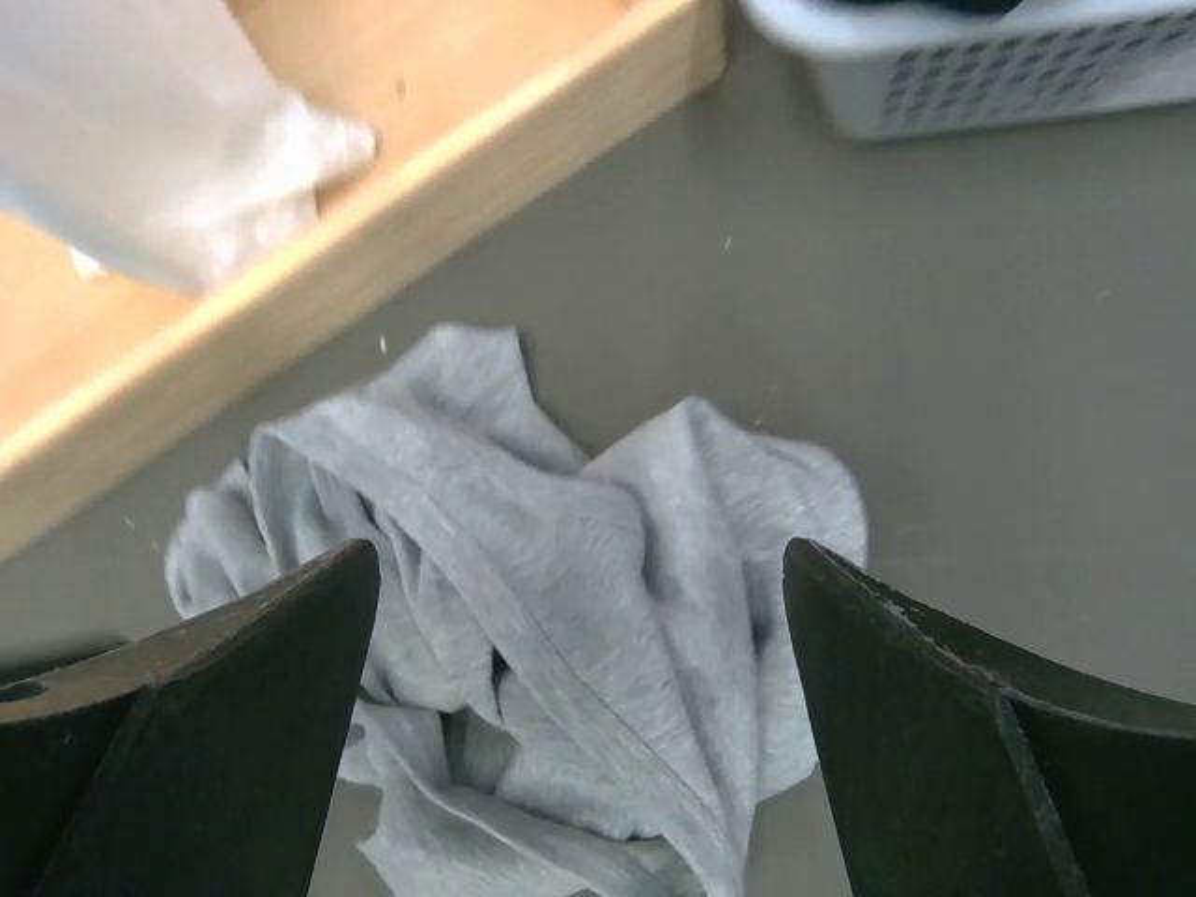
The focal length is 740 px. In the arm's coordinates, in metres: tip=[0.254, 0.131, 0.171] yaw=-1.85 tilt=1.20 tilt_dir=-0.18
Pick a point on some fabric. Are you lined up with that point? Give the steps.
Fabric: pixel (580, 718)
Where the gripper would land if lowered straight down: (647, 597)
Offset right in the picture ~ -0.022 m
Offset up in the picture ~ -0.034 m
Picture right, in the arm's axes = (cos(yaw), sin(yaw)) = (cos(-1.85), sin(-1.85)) = (-0.276, -0.961)
Picture up, in the arm's axes = (-sin(yaw), cos(yaw)) = (0.961, -0.276)
Move = offset right * picture right + offset up * picture up = -0.022 * (-0.276, -0.961) + (-0.034) * (0.961, -0.276) = (-0.027, 0.031) m
Goal = tip + move = (0.254, 0.131) + (-0.027, 0.031) = (0.227, 0.162) m
Length of the move = sqrt((-0.027)**2 + 0.031**2) = 0.041 m
Lined up (within 0.02 m)? 0.041 >= 0.02, so no
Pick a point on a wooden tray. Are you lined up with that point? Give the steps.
Wooden tray: pixel (583, 75)
Where the gripper would land if lowered straight down: (647, 597)
Offset right in the picture ~ -0.025 m
Offset up in the picture ~ 0.217 m
Picture right, in the arm's axes = (cos(yaw), sin(yaw)) = (cos(-1.85), sin(-1.85)) = (-0.276, -0.961)
Picture up, in the arm's axes = (-sin(yaw), cos(yaw)) = (0.961, -0.276)
Move = offset right * picture right + offset up * picture up = -0.025 * (-0.276, -0.961) + 0.217 * (0.961, -0.276) = (0.215, -0.036) m
Goal = tip + move = (0.254, 0.131) + (0.215, -0.036) = (0.469, 0.095) m
Length of the move = sqrt(0.215**2 + (-0.036)**2) = 0.218 m
Lined up (within 0.02 m)? 0.218 >= 0.02, so no
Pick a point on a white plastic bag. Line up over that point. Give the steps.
White plastic bag: pixel (156, 148)
Where the gripper would land if lowered straight down: (647, 597)
Offset right in the picture ~ -0.202 m
Offset up in the picture ~ 0.191 m
Picture right, in the arm's axes = (cos(yaw), sin(yaw)) = (cos(-1.85), sin(-1.85)) = (-0.276, -0.961)
Picture up, in the arm's axes = (-sin(yaw), cos(yaw)) = (0.961, -0.276)
Move = offset right * picture right + offset up * picture up = -0.202 * (-0.276, -0.961) + 0.191 * (0.961, -0.276) = (0.239, 0.141) m
Goal = tip + move = (0.254, 0.131) + (0.239, 0.141) = (0.493, 0.272) m
Length of the move = sqrt(0.239**2 + 0.141**2) = 0.277 m
Lined up to begin with (within 0.02 m)? 0.277 >= 0.02, so no
